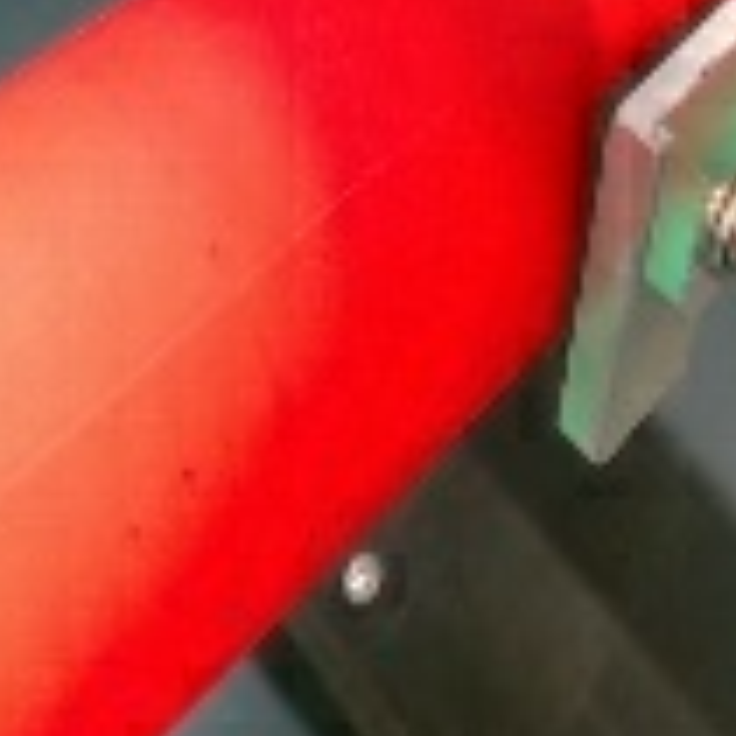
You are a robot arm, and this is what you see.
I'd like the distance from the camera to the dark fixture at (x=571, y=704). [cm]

29.2 centimetres, roughly.

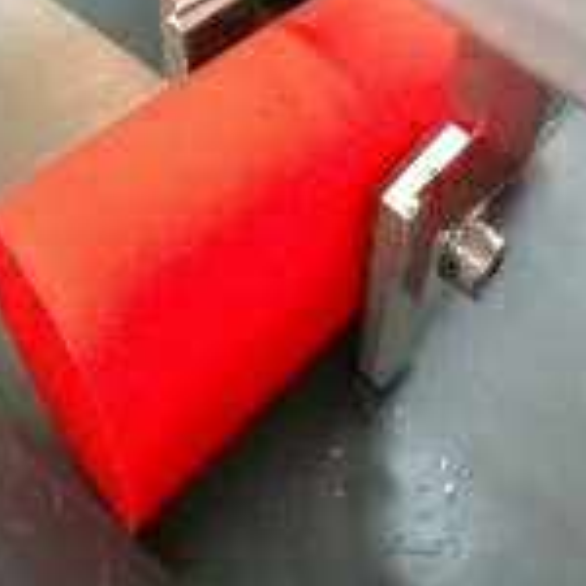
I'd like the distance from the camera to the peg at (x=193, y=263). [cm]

10.8 centimetres, roughly.

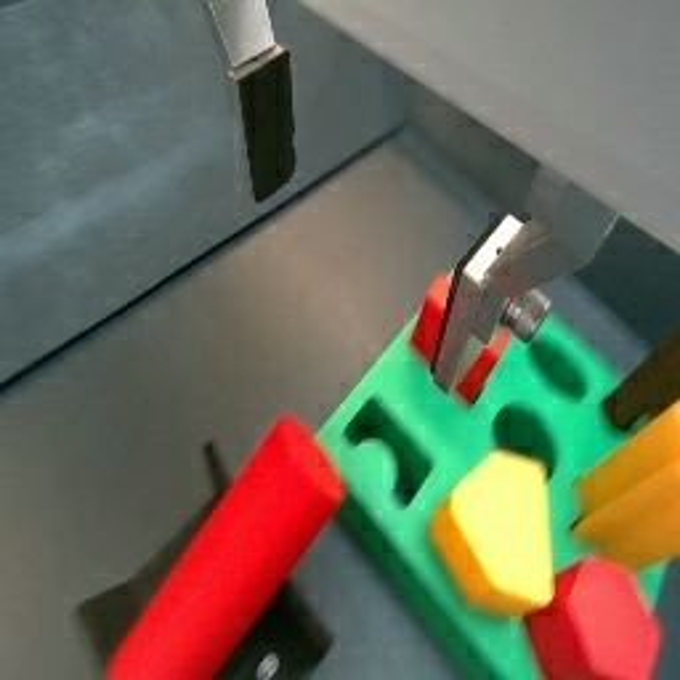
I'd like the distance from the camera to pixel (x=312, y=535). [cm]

21.8 centimetres, roughly.

